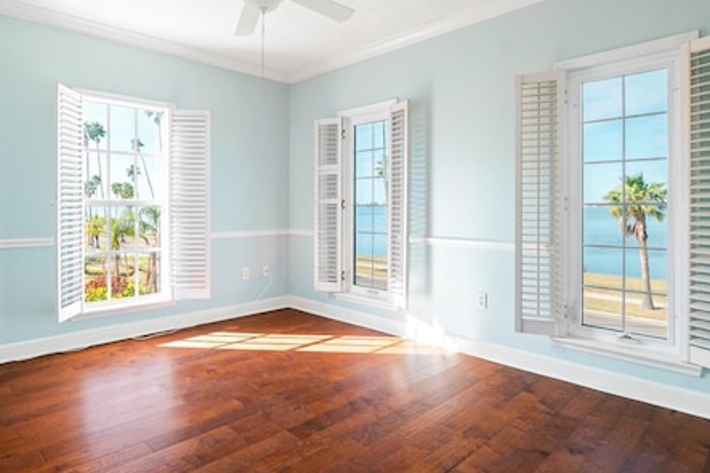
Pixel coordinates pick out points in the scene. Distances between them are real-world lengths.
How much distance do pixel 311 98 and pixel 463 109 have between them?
1842mm

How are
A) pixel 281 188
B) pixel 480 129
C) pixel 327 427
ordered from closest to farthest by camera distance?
pixel 327 427, pixel 480 129, pixel 281 188

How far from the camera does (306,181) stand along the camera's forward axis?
4.97 meters

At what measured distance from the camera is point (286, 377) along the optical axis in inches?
123

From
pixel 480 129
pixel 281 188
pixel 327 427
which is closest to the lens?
pixel 327 427

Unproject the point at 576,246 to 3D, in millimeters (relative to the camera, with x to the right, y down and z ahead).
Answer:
(1452, 55, 3289)

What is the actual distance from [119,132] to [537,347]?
149 inches

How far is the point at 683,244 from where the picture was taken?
2.78 meters

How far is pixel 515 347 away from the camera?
3.54m

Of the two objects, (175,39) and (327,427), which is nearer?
(327,427)

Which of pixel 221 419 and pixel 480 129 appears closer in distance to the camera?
pixel 221 419

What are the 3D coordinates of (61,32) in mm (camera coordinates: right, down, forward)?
(-2353, -1633, 3294)

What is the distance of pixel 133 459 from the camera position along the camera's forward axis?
206 centimetres

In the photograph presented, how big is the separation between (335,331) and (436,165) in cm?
177

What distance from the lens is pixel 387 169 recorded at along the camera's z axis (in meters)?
4.19

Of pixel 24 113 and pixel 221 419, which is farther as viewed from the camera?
pixel 24 113

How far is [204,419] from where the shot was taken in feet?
8.14

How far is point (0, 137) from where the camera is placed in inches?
119

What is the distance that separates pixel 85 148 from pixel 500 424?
3.67 m

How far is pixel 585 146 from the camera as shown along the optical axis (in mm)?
3236

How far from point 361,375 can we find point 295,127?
2938 millimetres

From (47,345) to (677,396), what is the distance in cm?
427

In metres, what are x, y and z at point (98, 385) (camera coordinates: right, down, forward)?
(-1.69, 0.98, 2.84)
